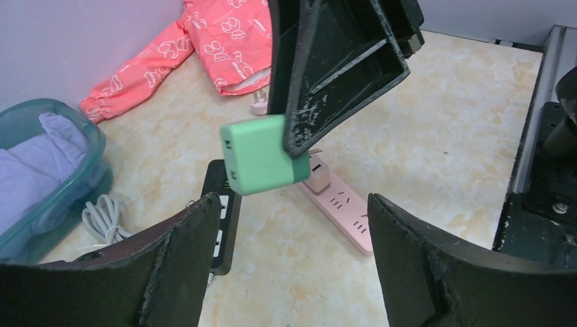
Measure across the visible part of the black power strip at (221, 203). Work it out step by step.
Real size: about 15.5 cm
Endpoints: (216, 159), (230, 268)
Size in pixels = sqrt((230 - 216)^2 + (268 - 159)^2) = 110 px
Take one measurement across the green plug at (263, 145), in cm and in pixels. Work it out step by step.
Real size: about 4.0 cm
Endpoints: (257, 118), (273, 189)
Size in pixels = sqrt((273 - 257)^2 + (189 - 118)^2) = 73 px
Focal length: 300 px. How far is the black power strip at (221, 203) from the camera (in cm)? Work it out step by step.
Depth = focal length * real size / size in pixels = 300 * 15.5 / 110 = 42.3 cm
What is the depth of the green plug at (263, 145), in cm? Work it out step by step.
Depth = focal length * real size / size in pixels = 300 * 4.0 / 73 = 16.4 cm
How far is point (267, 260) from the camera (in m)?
0.37
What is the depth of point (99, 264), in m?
0.06
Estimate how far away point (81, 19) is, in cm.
53.5
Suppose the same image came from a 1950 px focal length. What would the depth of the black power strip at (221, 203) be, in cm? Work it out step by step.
Depth = focal length * real size / size in pixels = 1950 * 15.5 / 110 = 274.8 cm
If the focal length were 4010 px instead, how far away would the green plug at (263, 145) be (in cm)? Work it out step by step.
Depth = focal length * real size / size in pixels = 4010 * 4.0 / 73 = 219.7 cm
